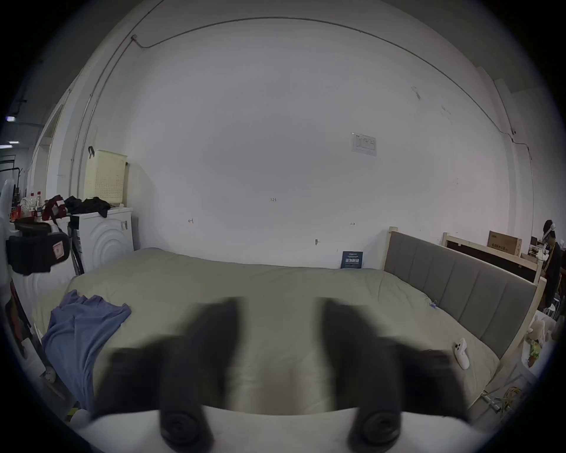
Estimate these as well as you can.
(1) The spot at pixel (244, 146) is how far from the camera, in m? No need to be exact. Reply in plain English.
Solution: Roughly 1.11m.
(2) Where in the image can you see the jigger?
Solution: I can't see the jigger here.
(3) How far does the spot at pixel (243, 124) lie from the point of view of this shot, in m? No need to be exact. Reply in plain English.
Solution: I'd say 1.08m.
